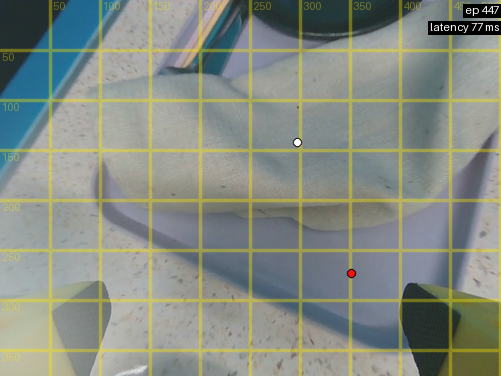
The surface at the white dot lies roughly 0.100 meters from the fingertips.
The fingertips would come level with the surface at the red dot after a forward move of 0.061 meters.
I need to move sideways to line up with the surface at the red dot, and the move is 0.053 meters to the right.
